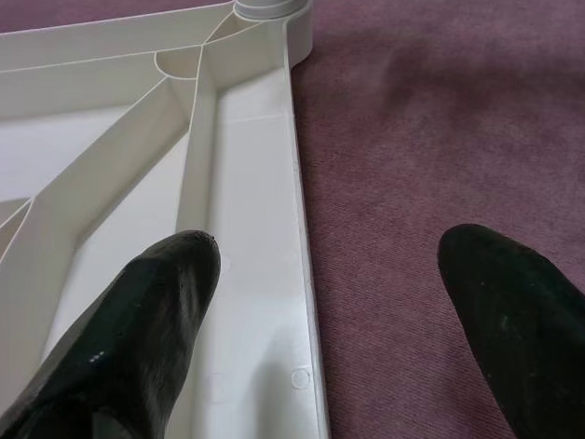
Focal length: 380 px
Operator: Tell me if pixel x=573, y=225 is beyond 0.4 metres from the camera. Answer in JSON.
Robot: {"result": false}
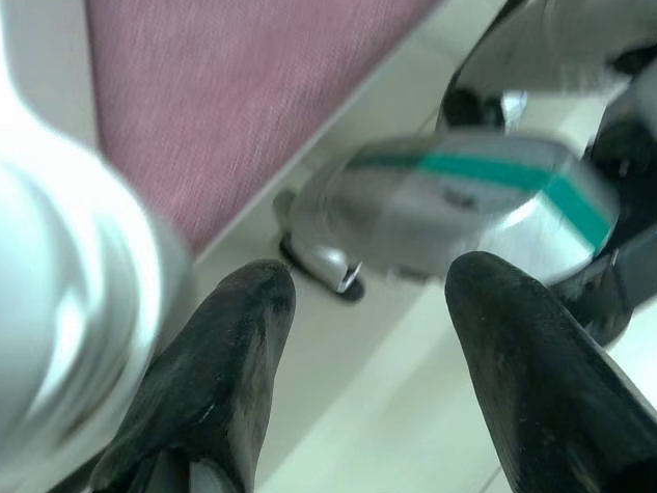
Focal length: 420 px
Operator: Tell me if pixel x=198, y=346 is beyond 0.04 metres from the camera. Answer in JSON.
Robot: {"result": true}
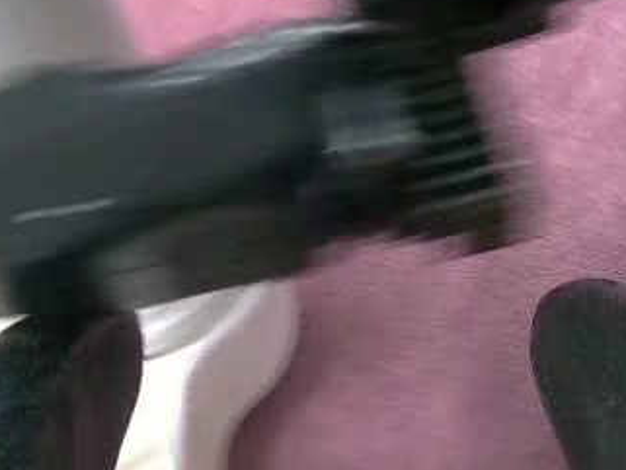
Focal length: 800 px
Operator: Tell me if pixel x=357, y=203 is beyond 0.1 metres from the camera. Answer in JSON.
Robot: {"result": false}
